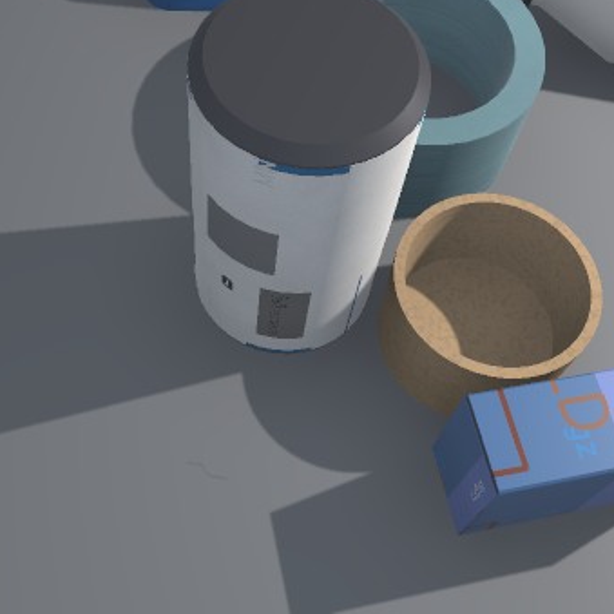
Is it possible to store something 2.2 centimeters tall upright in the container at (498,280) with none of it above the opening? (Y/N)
Y
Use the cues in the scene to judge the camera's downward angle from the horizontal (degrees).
62
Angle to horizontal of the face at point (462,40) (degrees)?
90
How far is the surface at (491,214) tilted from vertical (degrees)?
1
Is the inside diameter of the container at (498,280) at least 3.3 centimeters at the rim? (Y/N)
Y
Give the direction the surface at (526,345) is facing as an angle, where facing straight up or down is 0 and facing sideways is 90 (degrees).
0
